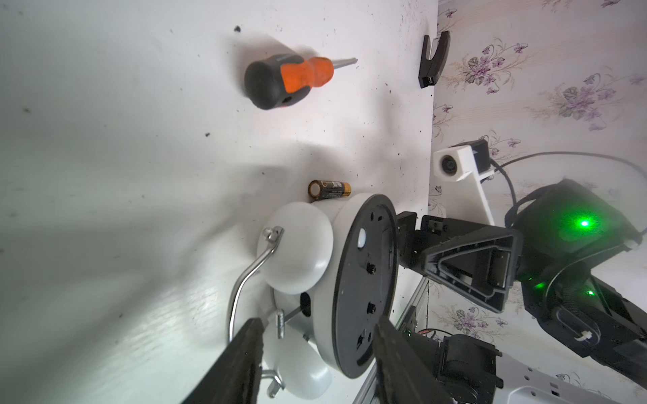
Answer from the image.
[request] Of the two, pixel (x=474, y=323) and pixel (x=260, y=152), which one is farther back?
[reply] Pixel (x=474, y=323).
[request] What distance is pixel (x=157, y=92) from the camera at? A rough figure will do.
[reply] About 93mm.
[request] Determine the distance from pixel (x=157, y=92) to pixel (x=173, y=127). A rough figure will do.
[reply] About 13mm.
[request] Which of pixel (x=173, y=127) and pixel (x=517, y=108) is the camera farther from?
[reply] Pixel (x=517, y=108).
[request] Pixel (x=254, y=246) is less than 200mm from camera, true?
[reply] Yep.
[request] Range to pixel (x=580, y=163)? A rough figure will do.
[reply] About 518mm.
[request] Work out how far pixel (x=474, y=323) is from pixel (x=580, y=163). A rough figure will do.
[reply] About 466mm.
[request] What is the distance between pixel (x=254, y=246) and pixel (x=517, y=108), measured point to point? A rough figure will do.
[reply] About 732mm.
